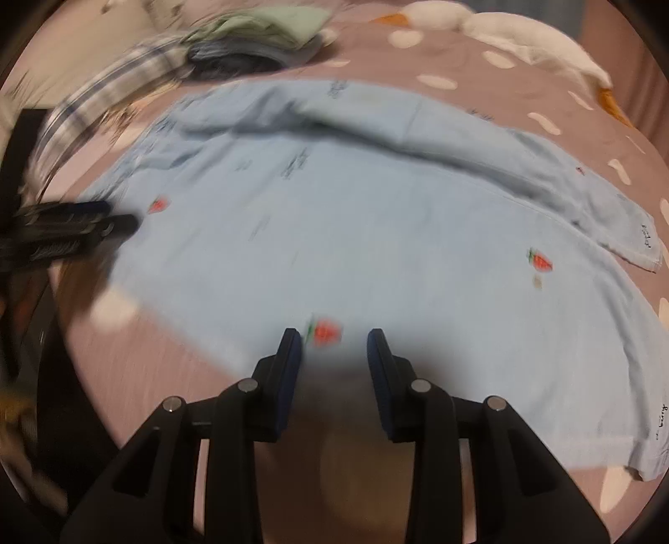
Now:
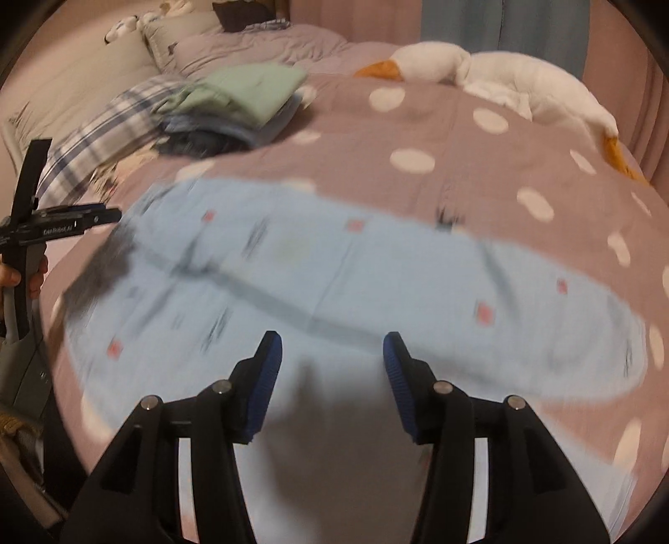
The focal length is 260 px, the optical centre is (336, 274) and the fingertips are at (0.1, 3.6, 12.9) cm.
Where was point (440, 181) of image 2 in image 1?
[463, 95]
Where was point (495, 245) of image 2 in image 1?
[521, 135]
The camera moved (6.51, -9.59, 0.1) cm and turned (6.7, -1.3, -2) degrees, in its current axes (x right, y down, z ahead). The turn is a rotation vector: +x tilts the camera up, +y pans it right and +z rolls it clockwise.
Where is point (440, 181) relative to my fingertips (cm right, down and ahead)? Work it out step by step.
Match in image 1: (463, 95)
Lens distortion: too large to triangulate
Estimated depth ≈ 28.2 cm
Right of the camera ≈ 12.6 cm
Down from the camera ≈ -11.3 cm
From the fingertips = (right, down, depth) - fingertips = (12.6, -11.3, 28.2) - (0.1, 3.6, 12.9) = (12.5, -14.9, 15.3) cm
Is that point where the fingertips would close? no
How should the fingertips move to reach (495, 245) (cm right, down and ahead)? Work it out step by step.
Match in image 1: (521, 135)
Lens distortion: too large to triangulate
Estimated depth ≈ 21.8 cm
Right of the camera ≈ 15.6 cm
Down from the camera ≈ -2.8 cm
From the fingertips = (right, down, depth) - fingertips = (15.6, -2.8, 21.8) - (0.1, 3.6, 12.9) = (15.5, -6.4, 8.9) cm
Is that point where the fingertips would close? no
